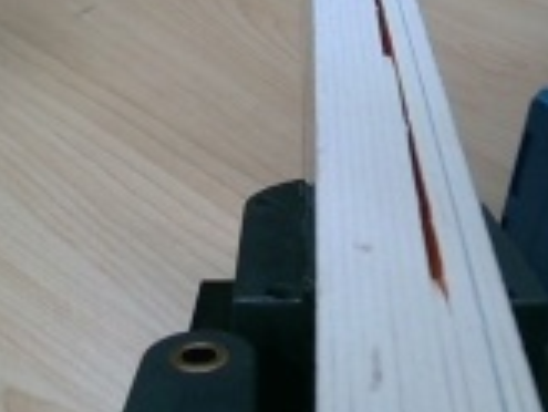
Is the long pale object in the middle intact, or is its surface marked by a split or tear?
Its surface has a long, jagged split or tear.
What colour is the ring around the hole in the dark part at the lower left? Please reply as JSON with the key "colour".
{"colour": "gold"}
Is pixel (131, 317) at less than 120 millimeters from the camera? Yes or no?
No.
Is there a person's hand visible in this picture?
No, there isn't.
